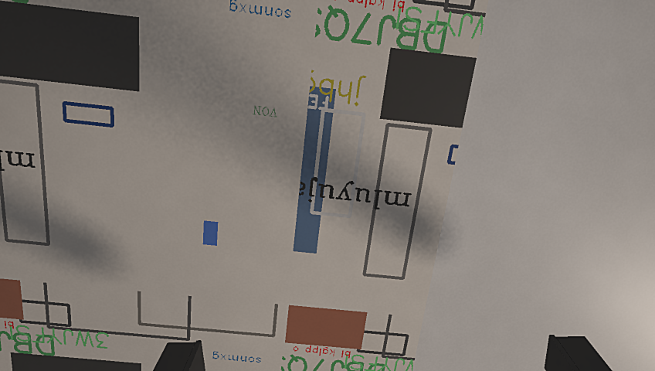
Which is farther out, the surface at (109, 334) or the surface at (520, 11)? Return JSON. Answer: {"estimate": "surface at (109, 334)"}
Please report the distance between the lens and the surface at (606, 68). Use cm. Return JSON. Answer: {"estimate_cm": 15}
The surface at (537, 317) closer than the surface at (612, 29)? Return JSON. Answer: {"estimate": false}
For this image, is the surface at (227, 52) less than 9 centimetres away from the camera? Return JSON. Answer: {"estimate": false}
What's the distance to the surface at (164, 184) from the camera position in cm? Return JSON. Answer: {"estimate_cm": 16}
